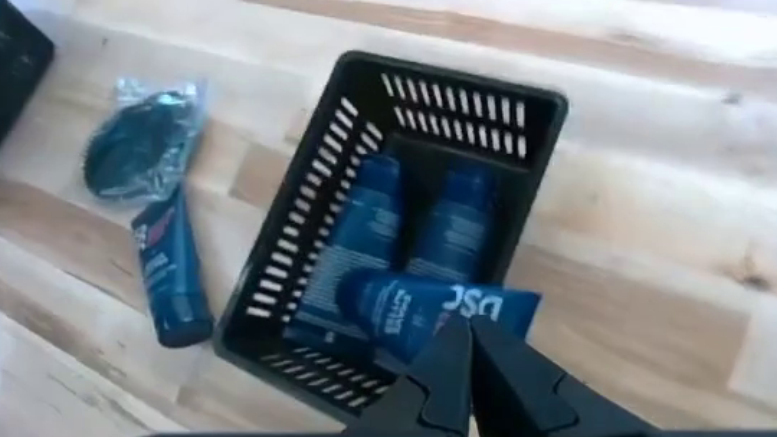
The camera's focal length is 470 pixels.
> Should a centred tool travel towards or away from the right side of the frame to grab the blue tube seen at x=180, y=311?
Away from
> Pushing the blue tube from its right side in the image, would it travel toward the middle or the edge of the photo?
The edge
